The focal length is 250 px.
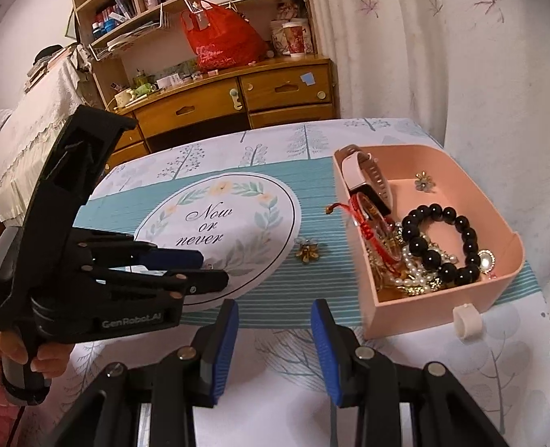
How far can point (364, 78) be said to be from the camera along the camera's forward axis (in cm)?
51.5

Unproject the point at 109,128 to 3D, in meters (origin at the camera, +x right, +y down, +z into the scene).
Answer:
(-0.066, -0.040, 0.079)

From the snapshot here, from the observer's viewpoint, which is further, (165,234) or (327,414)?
(165,234)

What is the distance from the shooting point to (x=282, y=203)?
261mm

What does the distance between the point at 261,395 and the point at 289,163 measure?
0.889 ft

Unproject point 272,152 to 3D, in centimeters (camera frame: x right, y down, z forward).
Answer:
(-0.4, -10.6, 35.5)

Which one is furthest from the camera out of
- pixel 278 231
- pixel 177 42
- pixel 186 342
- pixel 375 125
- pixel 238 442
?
pixel 177 42

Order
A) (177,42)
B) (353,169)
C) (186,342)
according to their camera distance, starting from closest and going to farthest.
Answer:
(186,342)
(353,169)
(177,42)

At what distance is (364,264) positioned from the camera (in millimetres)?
138

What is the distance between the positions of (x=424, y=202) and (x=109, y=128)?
26.3 centimetres

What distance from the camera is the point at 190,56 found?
3.775 feet

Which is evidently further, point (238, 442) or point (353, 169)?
point (353, 169)

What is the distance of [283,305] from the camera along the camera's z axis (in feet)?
0.569

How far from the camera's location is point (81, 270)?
0.332 feet

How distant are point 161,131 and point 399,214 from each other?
3.391ft

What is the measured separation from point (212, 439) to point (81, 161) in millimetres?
167

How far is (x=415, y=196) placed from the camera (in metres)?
0.230

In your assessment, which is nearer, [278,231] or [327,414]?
[327,414]

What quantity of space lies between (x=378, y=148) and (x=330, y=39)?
2.509ft

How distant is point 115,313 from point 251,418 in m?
0.100

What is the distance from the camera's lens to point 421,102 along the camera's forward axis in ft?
1.204

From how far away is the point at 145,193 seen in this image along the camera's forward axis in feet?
1.145

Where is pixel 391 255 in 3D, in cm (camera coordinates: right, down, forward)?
(7.3, 1.9, 14.2)
